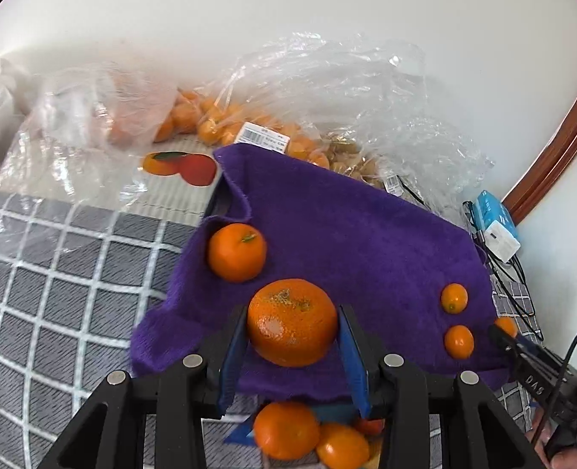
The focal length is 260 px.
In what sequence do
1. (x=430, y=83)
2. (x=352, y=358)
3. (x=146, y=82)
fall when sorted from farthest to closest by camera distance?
(x=430, y=83) > (x=146, y=82) > (x=352, y=358)

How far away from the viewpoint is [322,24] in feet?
0.86

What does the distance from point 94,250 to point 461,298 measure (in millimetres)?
344

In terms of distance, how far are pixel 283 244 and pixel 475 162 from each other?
317mm

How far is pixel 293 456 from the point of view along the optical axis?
0.11 m

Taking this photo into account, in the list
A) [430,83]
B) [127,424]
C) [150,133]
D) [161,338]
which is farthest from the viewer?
[430,83]

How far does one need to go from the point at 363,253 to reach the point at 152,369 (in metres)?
0.21

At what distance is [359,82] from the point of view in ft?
0.97

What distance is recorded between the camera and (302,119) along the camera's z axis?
1.007 ft

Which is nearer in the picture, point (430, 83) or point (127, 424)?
point (127, 424)

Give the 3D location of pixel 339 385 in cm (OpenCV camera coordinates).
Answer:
(3.0, 8.8, 13.3)

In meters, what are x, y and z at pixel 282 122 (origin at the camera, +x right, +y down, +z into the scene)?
(-0.007, -0.134, 0.294)

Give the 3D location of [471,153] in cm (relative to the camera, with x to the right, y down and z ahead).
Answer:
(27.1, -12.3, 30.6)

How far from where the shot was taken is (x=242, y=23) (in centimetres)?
25.5

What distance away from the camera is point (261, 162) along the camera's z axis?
0.25 metres

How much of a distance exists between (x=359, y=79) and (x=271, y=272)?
0.890 feet

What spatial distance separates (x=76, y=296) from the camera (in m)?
0.14

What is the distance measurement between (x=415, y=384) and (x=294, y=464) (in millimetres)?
124

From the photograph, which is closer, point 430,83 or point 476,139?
point 430,83

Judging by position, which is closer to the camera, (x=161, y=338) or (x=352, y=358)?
(x=352, y=358)

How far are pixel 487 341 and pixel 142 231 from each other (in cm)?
36.3

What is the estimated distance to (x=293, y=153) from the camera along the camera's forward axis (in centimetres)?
28.8

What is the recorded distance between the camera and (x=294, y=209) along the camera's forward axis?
0.842 ft
